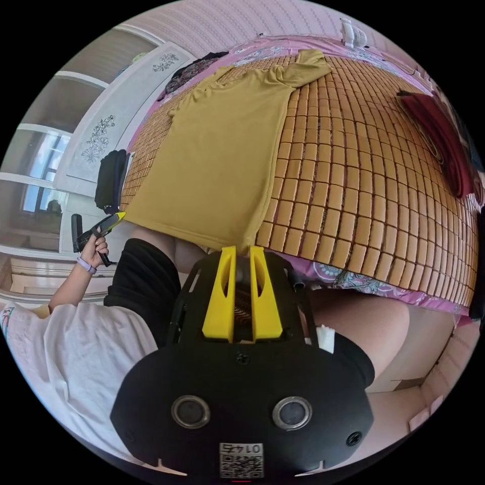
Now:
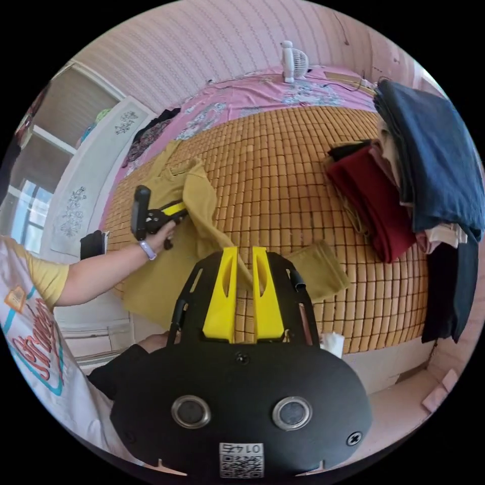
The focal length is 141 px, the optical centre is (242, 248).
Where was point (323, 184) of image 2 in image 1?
[395, 110]
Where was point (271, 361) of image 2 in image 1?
on the gripper
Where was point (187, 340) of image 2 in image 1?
on the gripper
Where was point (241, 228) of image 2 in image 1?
[318, 114]
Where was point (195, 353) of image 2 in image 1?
on the gripper
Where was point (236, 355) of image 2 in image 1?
on the gripper
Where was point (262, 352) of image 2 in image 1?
on the gripper
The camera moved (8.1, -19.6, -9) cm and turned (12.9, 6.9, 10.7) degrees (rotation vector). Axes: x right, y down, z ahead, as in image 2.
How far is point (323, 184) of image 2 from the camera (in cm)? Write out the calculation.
In image 1: (395, 110)
Lens distortion: too large to triangulate
Depth by eye ≈ 29.7 cm
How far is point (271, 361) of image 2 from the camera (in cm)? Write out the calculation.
In image 1: it moves with the camera, so can't triangulate
Depth by eye ≈ 4.2 cm
